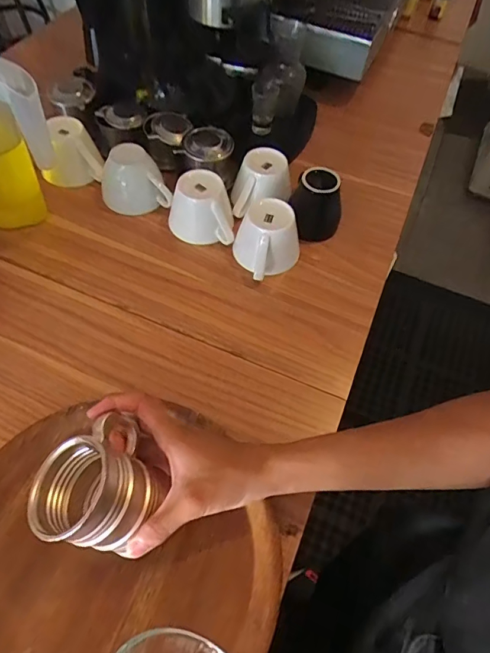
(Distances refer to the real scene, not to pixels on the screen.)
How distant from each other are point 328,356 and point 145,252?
0.915 feet

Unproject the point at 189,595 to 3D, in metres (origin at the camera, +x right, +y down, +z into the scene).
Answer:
(-0.048, 0.232, 0.377)

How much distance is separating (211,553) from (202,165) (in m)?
0.49

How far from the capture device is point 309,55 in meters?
0.77

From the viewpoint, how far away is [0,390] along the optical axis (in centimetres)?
47.4

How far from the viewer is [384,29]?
2.489ft

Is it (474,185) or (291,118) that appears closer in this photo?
(291,118)

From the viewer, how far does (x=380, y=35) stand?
76.3 cm

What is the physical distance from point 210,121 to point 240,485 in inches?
25.07

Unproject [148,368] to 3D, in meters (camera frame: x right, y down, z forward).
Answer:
(-0.109, 0.047, 0.497)

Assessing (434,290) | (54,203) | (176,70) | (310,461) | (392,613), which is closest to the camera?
(310,461)

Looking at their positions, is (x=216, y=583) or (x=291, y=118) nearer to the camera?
(x=216, y=583)

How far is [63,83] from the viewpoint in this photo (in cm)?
88.1

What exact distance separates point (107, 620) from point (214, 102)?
2.353 feet

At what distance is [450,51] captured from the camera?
932 millimetres

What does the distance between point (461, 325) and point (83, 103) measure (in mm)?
1583

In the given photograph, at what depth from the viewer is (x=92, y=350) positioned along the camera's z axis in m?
0.51

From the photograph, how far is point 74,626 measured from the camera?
1.192 ft

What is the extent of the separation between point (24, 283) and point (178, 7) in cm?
44.1

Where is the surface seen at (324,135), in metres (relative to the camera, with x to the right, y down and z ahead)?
(0.141, -0.341, 0.783)

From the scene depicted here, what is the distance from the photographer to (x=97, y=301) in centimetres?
54.3

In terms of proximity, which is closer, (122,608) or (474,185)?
(122,608)

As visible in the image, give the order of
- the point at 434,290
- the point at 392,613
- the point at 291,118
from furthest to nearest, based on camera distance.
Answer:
the point at 434,290
the point at 291,118
the point at 392,613
